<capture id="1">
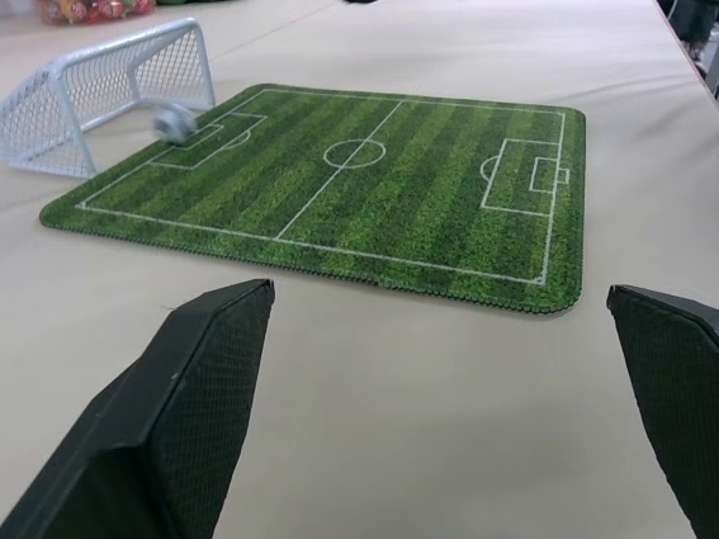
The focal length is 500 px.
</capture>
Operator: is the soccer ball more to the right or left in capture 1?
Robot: left
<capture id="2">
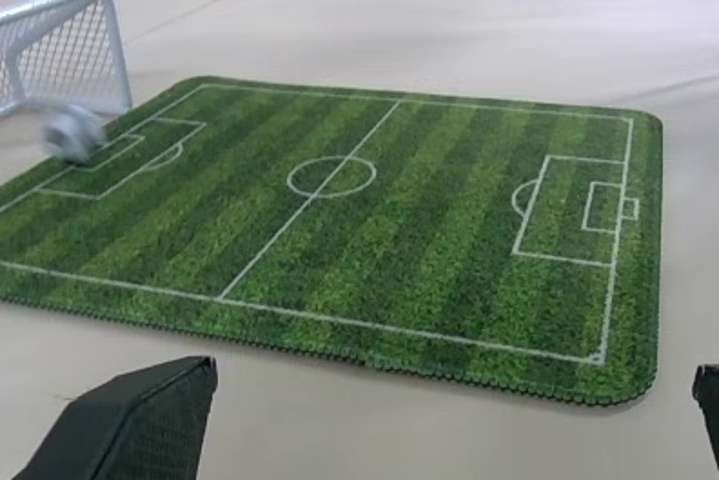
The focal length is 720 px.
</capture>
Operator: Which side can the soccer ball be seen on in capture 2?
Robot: left
